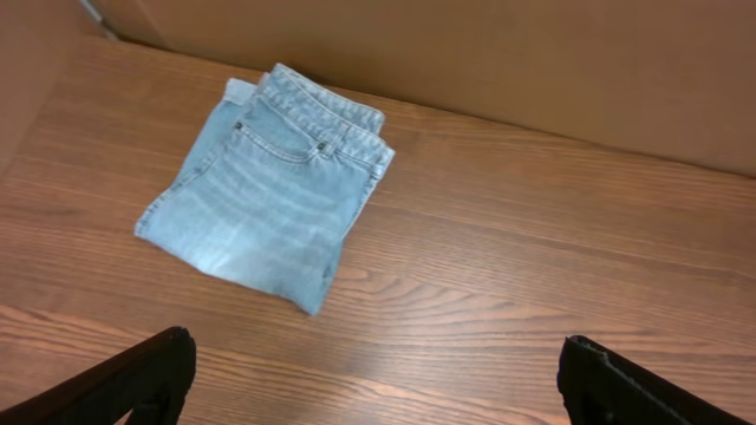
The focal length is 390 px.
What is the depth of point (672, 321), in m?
0.491
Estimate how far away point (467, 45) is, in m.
0.427
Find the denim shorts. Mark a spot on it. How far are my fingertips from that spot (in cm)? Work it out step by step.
Where the fingertips would meet: pixel (375, 349), depth ≈ 9.5 cm
Denim shorts: pixel (253, 214), depth ≈ 45.8 cm
Ahead = object depth - fingertip depth = 45.8 - 9.5 = 36.3 cm
Right of the fingertips ≈ -14.9 cm
Down from the fingertips ≈ -3.3 cm
Straight-line distance = sqrt(ahead^2 + right^2 + down^2) = sqrt(36.3^2 + (-14.9)^2 + (-3.3)^2) = 39.4 cm
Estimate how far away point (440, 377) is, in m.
0.446
